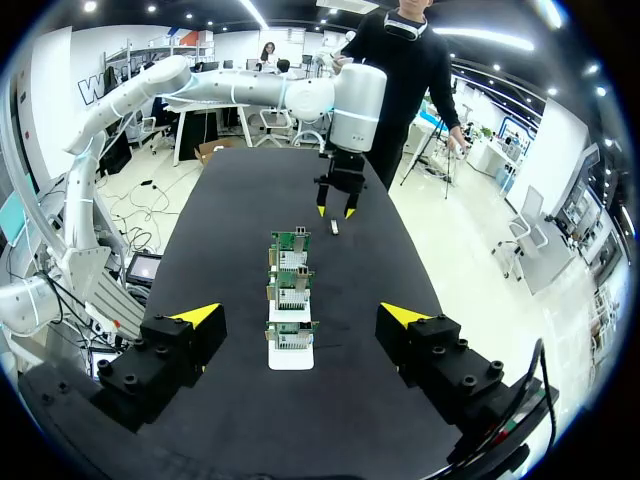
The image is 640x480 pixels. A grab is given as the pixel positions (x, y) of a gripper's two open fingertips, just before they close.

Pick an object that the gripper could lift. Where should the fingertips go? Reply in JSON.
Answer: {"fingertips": [[273, 344], [278, 310]]}

